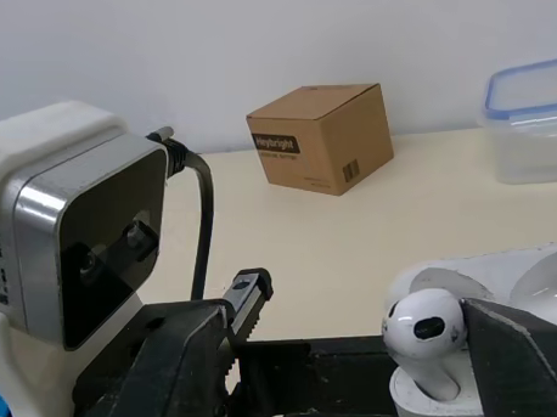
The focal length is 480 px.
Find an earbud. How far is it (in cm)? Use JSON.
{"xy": [422, 327], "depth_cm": 9.2}
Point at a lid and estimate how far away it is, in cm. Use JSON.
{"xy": [309, 102], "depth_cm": 54.4}
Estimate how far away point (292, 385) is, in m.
0.14
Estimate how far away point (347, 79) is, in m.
0.61
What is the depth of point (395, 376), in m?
0.11
